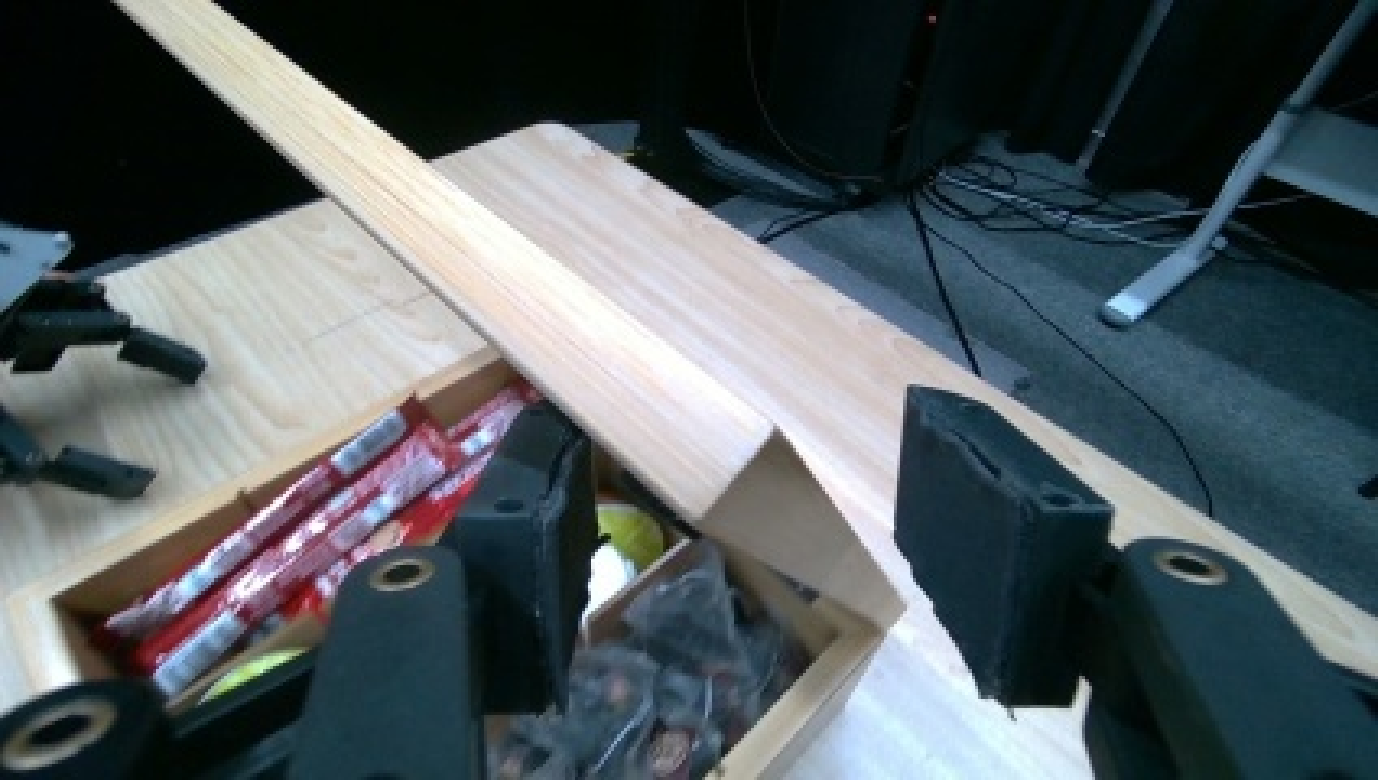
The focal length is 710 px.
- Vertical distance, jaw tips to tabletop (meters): 0.237
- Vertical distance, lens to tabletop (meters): 0.323
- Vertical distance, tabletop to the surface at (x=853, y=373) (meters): 0.000
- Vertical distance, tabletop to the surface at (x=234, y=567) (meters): 0.056
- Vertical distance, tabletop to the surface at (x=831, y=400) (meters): 0.000
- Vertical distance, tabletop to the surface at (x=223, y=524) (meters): 0.065
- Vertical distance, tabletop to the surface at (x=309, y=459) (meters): 0.074
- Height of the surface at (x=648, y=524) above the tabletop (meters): 0.048
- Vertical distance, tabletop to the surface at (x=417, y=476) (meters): 0.061
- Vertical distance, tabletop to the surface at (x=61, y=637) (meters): 0.072
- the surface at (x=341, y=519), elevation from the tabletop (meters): 0.059
